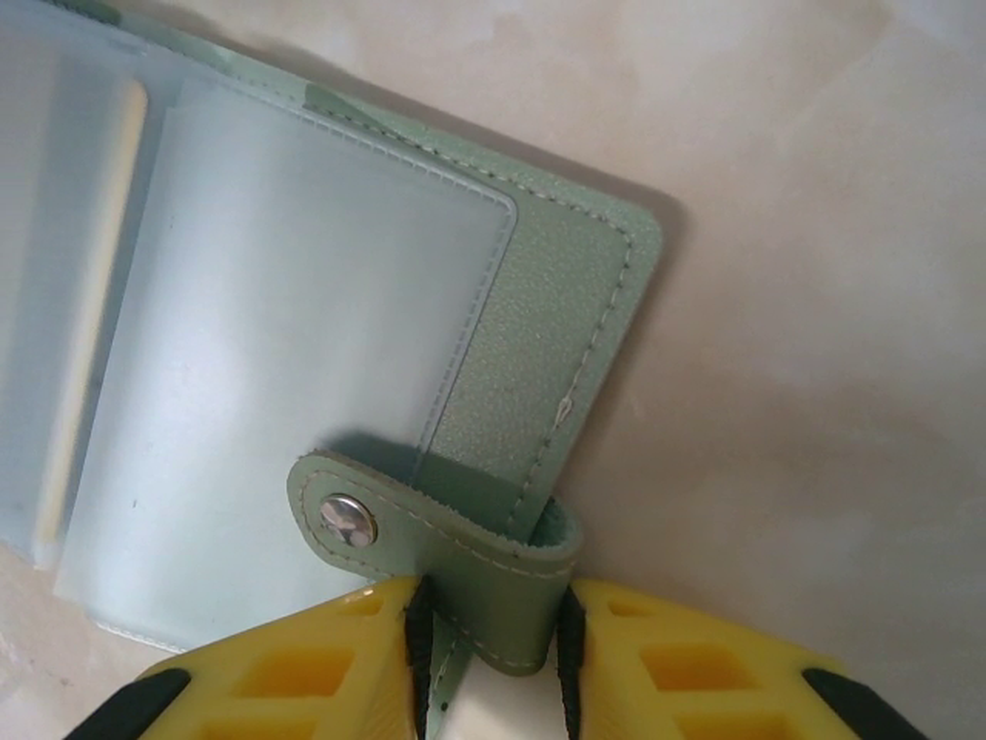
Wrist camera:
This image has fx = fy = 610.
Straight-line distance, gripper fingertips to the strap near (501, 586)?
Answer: 0.015 m
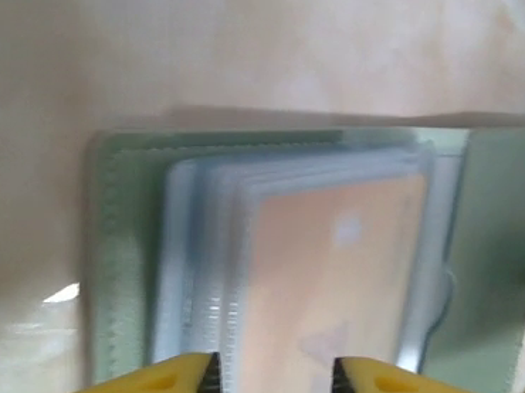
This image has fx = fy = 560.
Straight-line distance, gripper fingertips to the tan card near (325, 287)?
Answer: 0.040 m
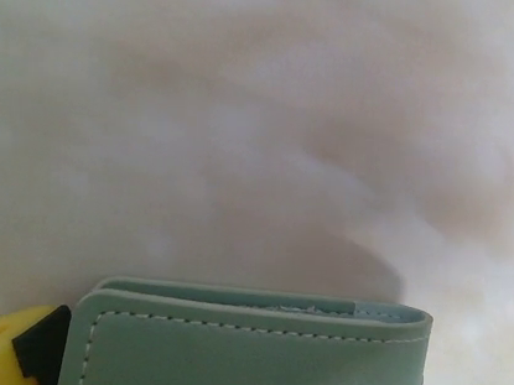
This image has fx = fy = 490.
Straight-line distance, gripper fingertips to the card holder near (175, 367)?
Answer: 0.025 m
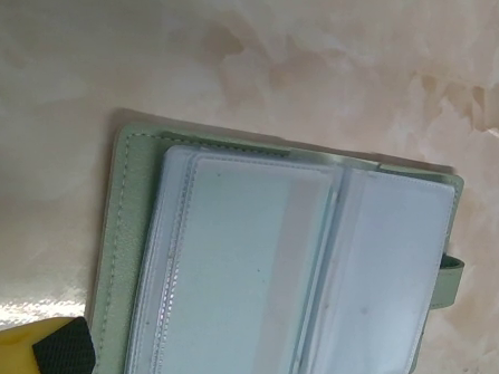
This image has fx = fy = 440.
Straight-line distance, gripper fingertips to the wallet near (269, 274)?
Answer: 0.065 m
